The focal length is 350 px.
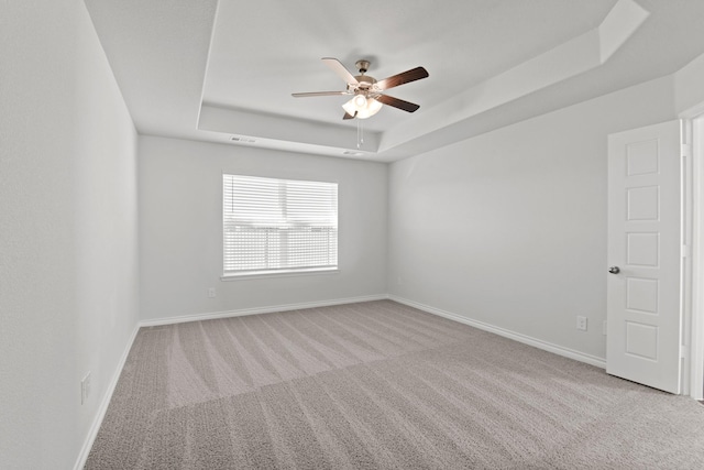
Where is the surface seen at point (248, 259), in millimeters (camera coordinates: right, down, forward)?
(-1543, 359, 5145)

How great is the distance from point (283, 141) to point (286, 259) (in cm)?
181

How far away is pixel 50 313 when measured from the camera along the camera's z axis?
4.62ft

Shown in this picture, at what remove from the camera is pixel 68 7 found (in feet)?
5.44

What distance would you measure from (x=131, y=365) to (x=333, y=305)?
3.05m

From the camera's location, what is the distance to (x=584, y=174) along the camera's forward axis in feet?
10.9

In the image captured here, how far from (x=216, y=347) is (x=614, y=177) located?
4094 mm

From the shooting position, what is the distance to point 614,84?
2.89m

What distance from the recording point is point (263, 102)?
4031 millimetres

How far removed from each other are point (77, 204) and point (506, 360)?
355cm

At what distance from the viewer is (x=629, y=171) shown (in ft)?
9.43

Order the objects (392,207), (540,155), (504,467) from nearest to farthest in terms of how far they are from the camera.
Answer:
(504,467)
(540,155)
(392,207)

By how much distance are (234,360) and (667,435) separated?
3267 mm

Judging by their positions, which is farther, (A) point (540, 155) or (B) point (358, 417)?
(A) point (540, 155)

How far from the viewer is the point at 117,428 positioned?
2.16 m

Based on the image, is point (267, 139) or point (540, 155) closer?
point (540, 155)

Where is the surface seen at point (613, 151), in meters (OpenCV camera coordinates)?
(2.24, -0.72, 2.97)

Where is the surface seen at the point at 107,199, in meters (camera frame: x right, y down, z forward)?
(-1.79, -0.26, 2.54)

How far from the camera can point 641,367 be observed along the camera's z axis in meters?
2.81

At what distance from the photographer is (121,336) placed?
3.12 m

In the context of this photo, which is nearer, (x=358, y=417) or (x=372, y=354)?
(x=358, y=417)

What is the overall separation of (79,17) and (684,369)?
4614mm

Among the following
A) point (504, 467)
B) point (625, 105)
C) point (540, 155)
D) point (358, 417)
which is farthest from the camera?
point (540, 155)
